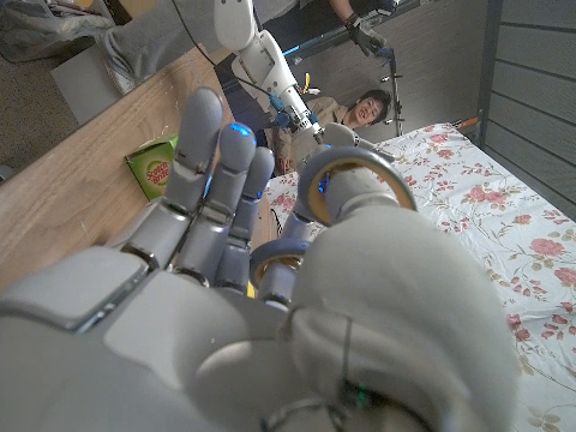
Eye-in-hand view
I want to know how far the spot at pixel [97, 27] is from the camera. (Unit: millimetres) The spot at pixel [97, 27] sits about 1129 millimetres away.
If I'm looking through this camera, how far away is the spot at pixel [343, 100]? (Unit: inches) Roughly 81.5 inches from the viewpoint.
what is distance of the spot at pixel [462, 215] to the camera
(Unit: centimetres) I'd say 96.4 centimetres.
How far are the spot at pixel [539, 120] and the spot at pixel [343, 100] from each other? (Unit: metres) Somewhere around 1.171 metres.
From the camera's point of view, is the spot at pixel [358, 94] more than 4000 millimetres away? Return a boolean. false
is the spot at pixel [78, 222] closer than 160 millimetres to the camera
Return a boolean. false
